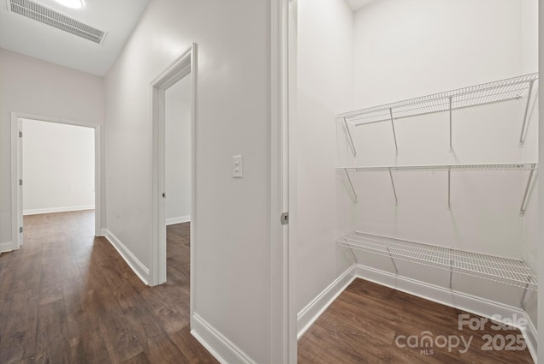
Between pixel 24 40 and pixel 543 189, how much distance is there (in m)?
4.90

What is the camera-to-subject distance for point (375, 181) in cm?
212

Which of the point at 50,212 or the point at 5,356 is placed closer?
the point at 5,356

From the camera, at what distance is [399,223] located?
200cm

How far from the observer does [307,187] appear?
5.24ft

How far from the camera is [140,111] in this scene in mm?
2321

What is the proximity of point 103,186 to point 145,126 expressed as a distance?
2281 mm

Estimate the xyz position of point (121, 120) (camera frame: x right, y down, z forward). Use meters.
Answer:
(-2.02, -0.83, 2.90)

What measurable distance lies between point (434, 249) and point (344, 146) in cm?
117

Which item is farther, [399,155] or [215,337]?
[399,155]

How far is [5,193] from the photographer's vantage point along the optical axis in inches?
115

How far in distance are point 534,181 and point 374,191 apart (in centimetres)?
102

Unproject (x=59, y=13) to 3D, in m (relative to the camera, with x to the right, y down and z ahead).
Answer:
(-2.31, -1.83, 2.34)

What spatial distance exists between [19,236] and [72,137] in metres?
4.48

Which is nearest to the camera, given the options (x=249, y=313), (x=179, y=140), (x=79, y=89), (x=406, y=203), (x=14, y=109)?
(x=249, y=313)

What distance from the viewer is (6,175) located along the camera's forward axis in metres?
2.94

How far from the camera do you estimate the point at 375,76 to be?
2.13 metres

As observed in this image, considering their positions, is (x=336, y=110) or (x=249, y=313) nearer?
(x=249, y=313)

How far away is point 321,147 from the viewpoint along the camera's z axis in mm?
1764

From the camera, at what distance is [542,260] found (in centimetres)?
64

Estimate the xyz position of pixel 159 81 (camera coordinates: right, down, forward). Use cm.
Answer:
(-101, -90, 193)

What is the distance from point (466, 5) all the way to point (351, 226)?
205cm

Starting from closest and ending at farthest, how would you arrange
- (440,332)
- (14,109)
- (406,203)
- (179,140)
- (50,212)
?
(440,332) → (406,203) → (14,109) → (179,140) → (50,212)
